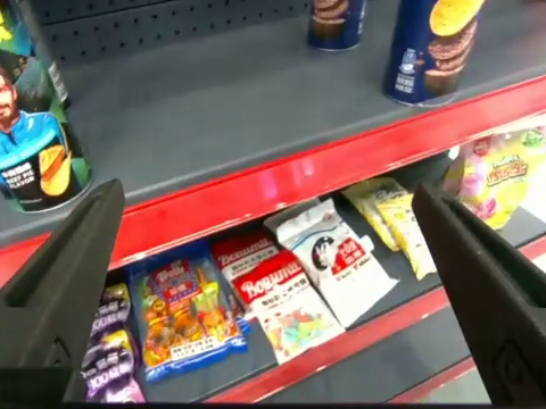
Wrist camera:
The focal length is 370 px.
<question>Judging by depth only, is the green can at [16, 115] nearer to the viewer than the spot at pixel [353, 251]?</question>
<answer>yes</answer>
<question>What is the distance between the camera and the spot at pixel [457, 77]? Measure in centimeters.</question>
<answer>33.9 centimeters</answer>
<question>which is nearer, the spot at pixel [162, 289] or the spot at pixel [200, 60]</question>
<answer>the spot at pixel [200, 60]</answer>
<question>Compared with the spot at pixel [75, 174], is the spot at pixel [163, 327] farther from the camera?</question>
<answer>yes</answer>
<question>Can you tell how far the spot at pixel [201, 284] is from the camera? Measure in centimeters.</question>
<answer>65.0 centimeters</answer>
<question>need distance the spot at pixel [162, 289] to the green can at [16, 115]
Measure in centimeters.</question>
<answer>46.8 centimeters</answer>
